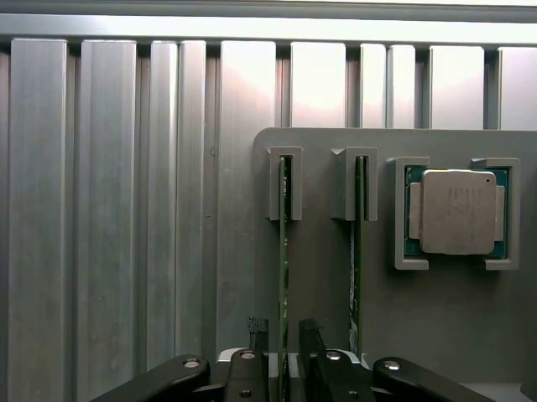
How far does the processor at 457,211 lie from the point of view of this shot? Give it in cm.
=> 16.6 cm.
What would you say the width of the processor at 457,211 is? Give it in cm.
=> 5.2 cm.
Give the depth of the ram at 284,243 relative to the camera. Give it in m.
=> 0.161 m.
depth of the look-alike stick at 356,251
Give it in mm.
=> 168 mm.
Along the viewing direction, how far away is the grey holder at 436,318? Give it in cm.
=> 18.0 cm.
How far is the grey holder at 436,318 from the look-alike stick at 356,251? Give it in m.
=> 0.063 m.
